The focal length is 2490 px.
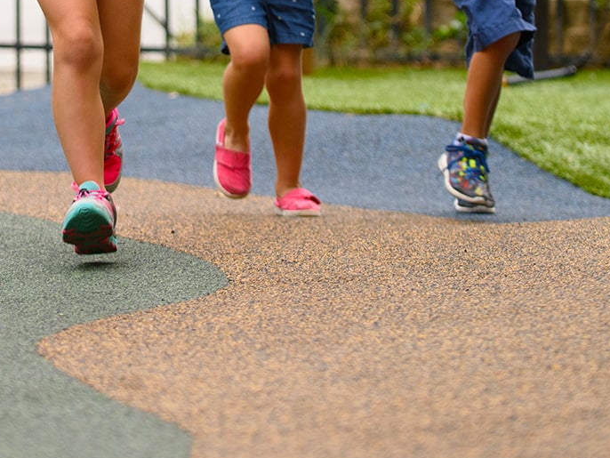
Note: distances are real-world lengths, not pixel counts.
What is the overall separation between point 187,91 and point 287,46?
19.8ft

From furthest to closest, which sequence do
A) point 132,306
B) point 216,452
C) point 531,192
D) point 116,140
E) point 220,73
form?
point 220,73, point 531,192, point 116,140, point 132,306, point 216,452

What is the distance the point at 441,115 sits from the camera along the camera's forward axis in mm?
11452

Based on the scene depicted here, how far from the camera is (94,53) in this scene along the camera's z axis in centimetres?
619

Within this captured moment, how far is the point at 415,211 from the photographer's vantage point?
8446 millimetres

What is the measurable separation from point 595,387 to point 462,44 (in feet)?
43.4

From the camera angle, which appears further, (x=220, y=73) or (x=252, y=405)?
(x=220, y=73)

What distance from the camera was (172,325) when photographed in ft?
16.1

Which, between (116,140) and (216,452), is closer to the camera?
(216,452)

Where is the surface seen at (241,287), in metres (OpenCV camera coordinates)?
(-0.14, 0.13, 5.57)

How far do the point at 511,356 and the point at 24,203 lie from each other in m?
4.19

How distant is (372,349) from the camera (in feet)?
14.9

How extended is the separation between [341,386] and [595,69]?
12734 millimetres

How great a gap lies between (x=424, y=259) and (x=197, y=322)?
137 centimetres

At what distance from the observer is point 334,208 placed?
27.6 ft

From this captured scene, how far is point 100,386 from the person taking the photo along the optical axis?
409 centimetres

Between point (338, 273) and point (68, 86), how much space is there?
87 cm

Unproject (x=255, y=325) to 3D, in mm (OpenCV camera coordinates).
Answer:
(-97, 190, 4888)

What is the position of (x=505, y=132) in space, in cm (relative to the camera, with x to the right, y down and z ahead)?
(87, -41, 1074)

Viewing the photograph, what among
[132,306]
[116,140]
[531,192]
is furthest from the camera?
[531,192]

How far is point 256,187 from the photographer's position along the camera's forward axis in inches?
383

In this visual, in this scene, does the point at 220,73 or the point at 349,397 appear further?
the point at 220,73

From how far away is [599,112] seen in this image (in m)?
11.7
